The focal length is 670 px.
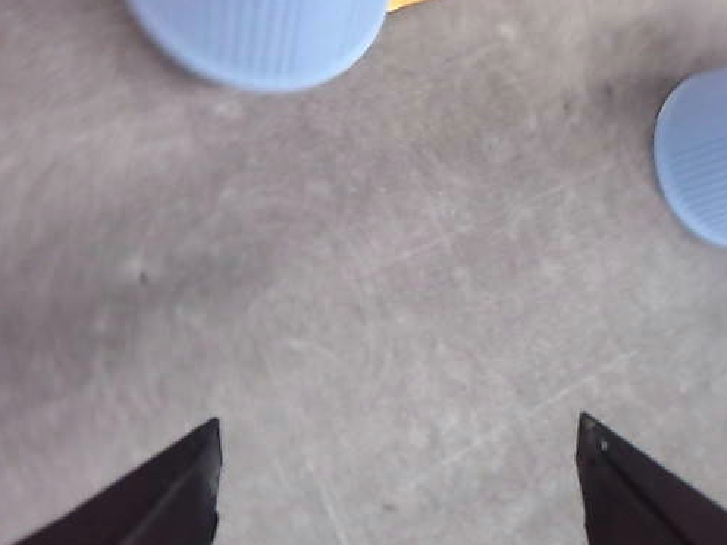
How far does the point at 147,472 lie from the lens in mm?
104

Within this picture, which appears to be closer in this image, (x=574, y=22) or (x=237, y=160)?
(x=237, y=160)

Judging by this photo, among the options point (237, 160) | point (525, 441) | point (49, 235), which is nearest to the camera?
point (49, 235)

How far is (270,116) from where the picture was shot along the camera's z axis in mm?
255

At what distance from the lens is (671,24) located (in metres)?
0.32

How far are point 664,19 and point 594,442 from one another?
275mm

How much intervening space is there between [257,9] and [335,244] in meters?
0.10

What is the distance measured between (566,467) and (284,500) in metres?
0.12

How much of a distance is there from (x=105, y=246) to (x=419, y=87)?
0.446ft

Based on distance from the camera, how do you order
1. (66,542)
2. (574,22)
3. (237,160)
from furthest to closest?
1. (574,22)
2. (237,160)
3. (66,542)

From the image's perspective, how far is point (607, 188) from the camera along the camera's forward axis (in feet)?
0.97

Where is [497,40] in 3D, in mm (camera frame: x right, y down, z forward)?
(58, -101, 288)

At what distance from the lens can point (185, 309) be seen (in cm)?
23.8

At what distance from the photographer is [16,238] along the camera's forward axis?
0.740ft

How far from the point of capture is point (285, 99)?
25.7cm

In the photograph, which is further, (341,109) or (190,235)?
(341,109)

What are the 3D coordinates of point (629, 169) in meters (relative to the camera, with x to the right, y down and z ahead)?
(0.122, -0.047, 0.302)

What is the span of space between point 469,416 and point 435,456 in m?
0.02

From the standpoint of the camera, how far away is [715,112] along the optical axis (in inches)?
11.01

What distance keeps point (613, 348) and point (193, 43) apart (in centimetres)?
20.8

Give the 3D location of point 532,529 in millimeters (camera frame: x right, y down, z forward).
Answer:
(68, 104, 266)

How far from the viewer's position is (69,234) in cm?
23.0

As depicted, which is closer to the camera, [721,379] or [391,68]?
[391,68]
